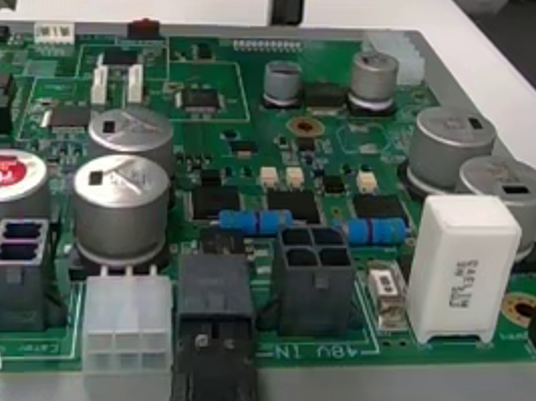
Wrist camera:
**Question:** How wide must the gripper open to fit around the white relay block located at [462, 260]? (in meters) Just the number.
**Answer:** 0.015

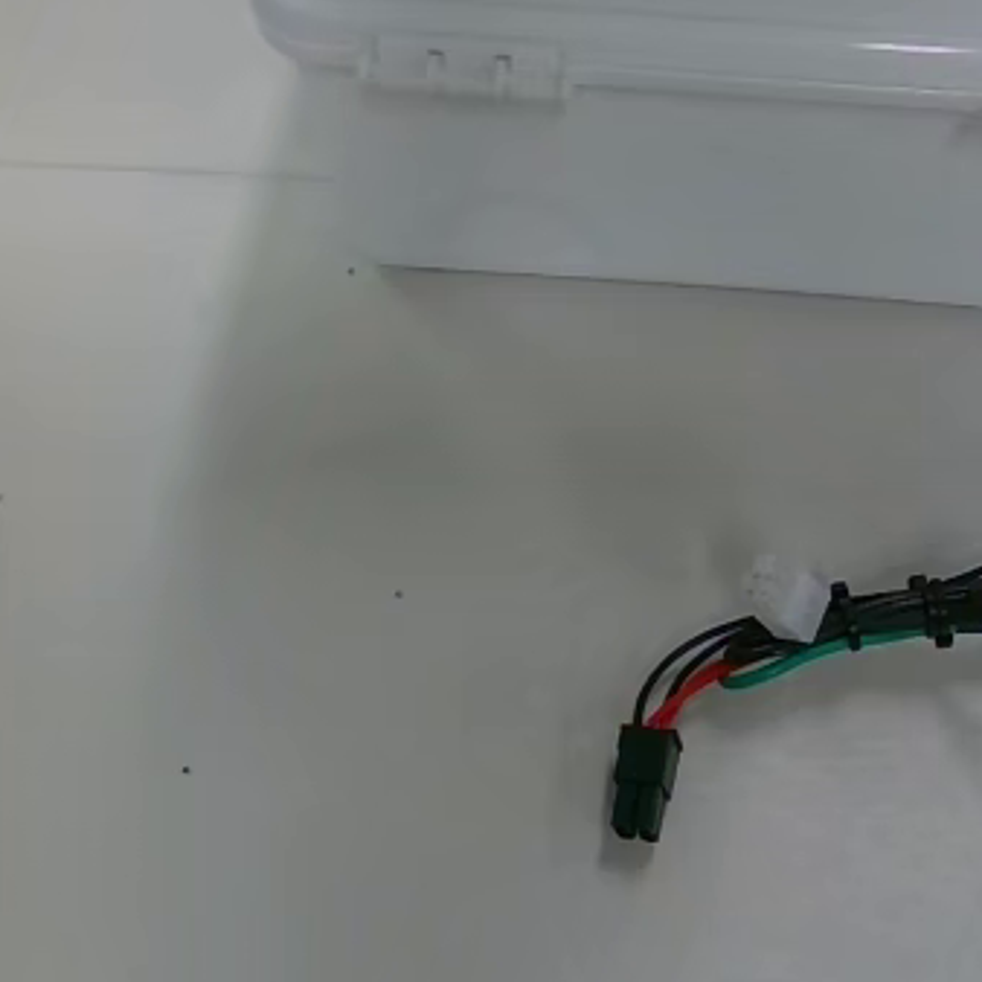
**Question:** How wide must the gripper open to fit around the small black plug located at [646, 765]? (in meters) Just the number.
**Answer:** 0.014

